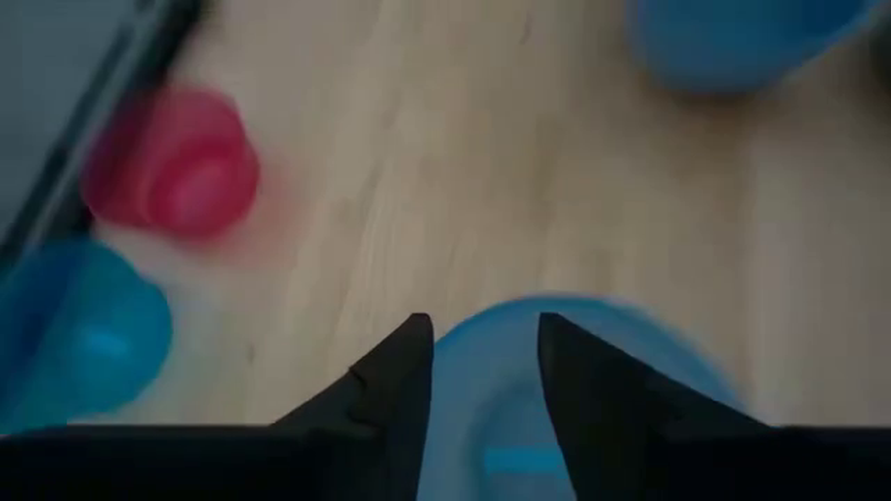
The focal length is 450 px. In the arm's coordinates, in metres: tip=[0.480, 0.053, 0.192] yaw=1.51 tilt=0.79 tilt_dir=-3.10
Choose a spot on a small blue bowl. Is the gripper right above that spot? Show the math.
Small blue bowl: at (716, 46)
Spot straight below the gripper: (496, 411)
Gap right in the picture ≈ 0.148 m
Gap up in the picture ≈ 0.209 m
Picture right, in the arm's axes = (cos(yaw), sin(yaw)) = (cos(1.51), sin(1.51)) = (0.061, 0.998)
Picture up, in the arm's axes = (-sin(yaw), cos(yaw)) = (-0.998, 0.061)
Move = gap right × picture right + gap up × picture up = 0.148 × (0.061, 0.998) + 0.209 × (-0.998, 0.061) = (-0.200, 0.160) m
Target = tip + move = (0.480, 0.053) + (-0.200, 0.160) = (0.280, 0.213) m
Length of the move = √((-0.200)² + 0.160²) = 0.256 m
Lined up (within 0.02 m)? 0.256 ≥ 0.02, so no
